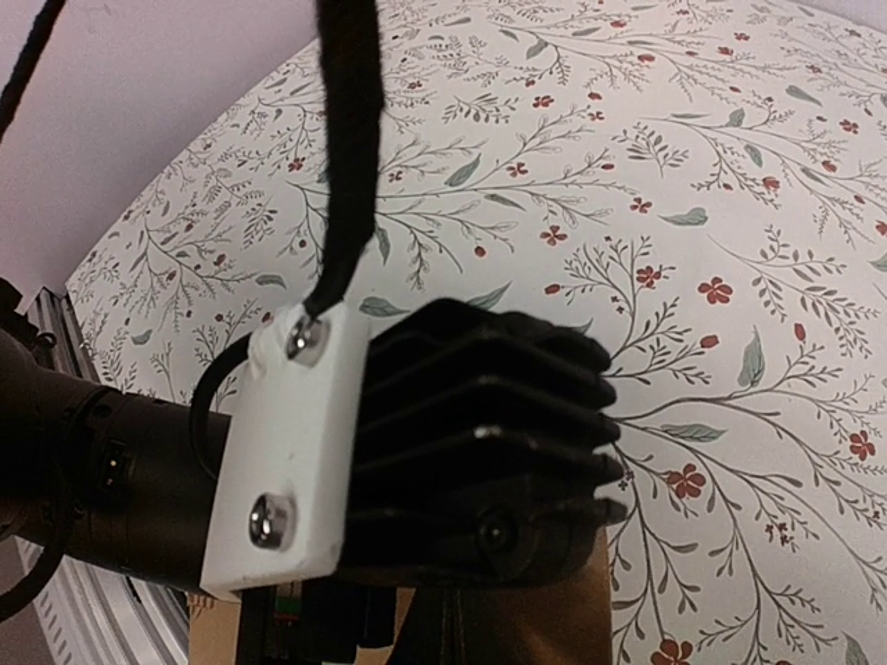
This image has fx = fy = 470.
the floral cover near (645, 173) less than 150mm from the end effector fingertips No
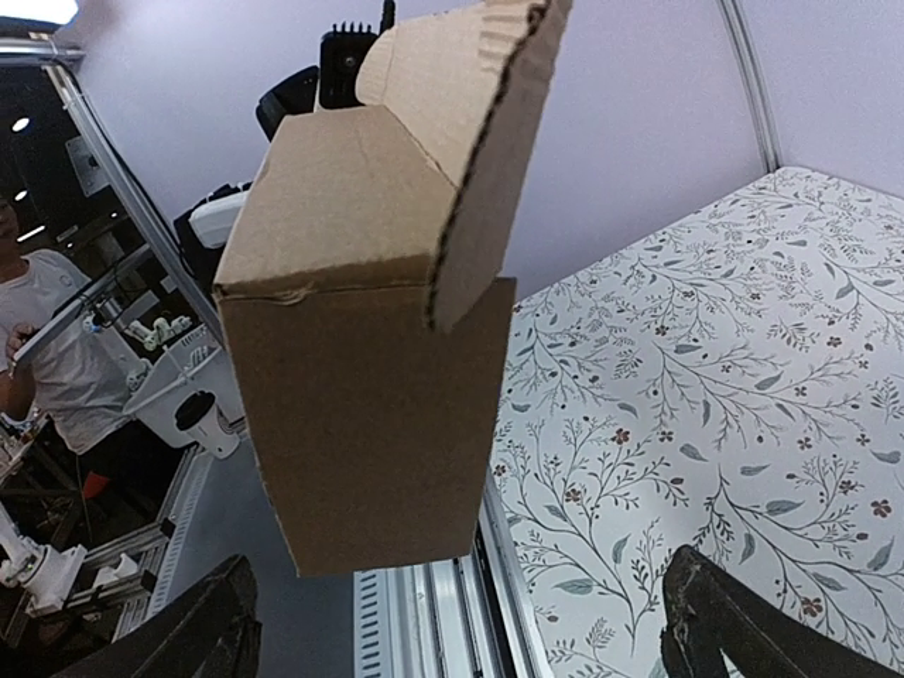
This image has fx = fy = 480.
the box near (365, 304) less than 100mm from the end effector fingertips Yes
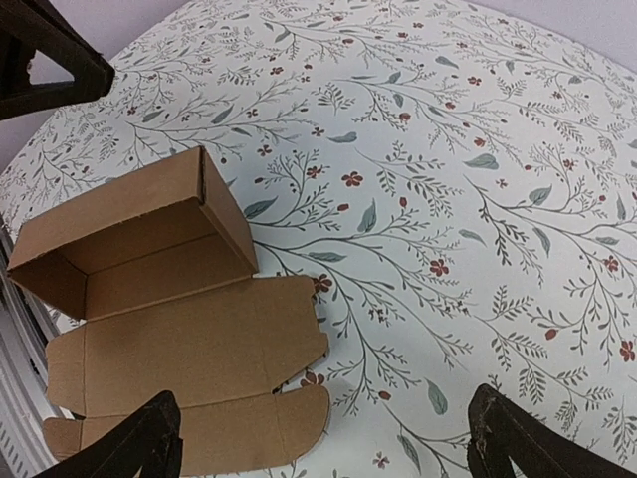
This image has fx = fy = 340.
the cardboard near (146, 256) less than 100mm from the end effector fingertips No
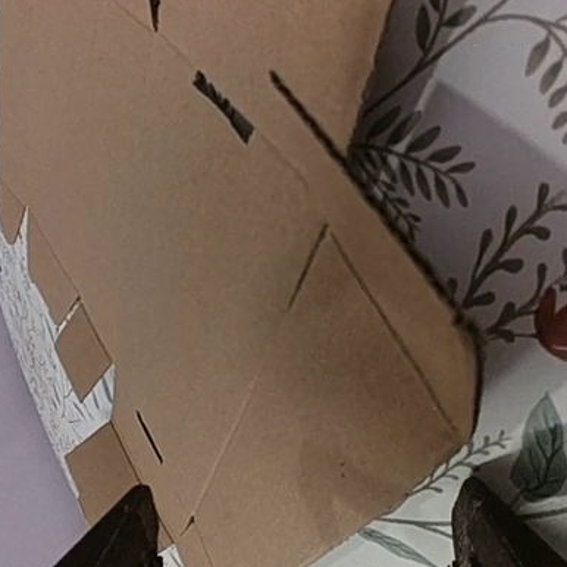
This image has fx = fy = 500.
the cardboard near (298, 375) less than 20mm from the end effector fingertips No
